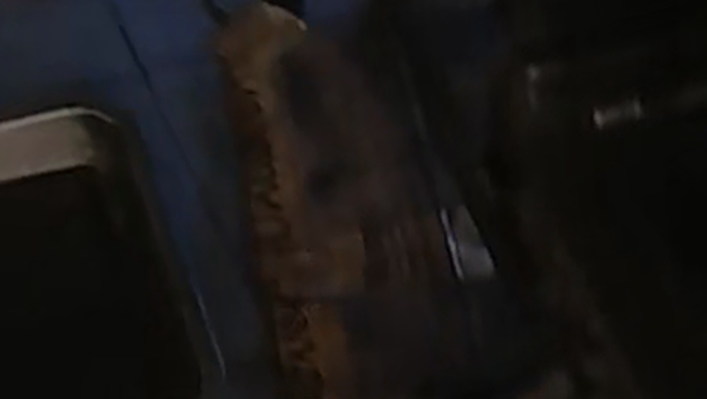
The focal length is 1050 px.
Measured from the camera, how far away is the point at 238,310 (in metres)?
0.67

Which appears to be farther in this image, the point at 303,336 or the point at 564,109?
the point at 303,336

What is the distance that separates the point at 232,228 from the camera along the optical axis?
0.67 m

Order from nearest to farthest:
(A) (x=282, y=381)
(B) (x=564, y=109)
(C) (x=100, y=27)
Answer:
(B) (x=564, y=109) → (A) (x=282, y=381) → (C) (x=100, y=27)

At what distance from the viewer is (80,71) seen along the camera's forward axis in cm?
76.5

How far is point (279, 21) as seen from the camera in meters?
0.43

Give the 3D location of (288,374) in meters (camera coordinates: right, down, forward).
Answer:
(-0.039, 0.103, 0.611)

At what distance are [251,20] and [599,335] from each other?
186 millimetres

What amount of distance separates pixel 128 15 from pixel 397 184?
258 millimetres

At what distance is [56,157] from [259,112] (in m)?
0.14

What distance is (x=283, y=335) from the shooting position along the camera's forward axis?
2.042ft

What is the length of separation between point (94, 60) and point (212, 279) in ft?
0.68

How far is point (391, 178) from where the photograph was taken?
2.096ft

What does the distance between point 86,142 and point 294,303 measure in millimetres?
169

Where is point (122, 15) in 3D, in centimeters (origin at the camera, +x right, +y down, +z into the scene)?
(-16.8, -13.3, 75.9)

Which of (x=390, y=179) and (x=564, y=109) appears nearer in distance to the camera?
(x=564, y=109)

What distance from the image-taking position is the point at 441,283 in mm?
670

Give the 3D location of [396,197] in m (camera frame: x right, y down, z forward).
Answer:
(0.025, -0.001, 0.635)

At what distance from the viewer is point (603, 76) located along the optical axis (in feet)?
1.33

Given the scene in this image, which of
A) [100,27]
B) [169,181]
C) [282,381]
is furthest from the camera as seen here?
[100,27]

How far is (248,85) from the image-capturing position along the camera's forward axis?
72.6cm

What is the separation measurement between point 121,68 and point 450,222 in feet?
0.91
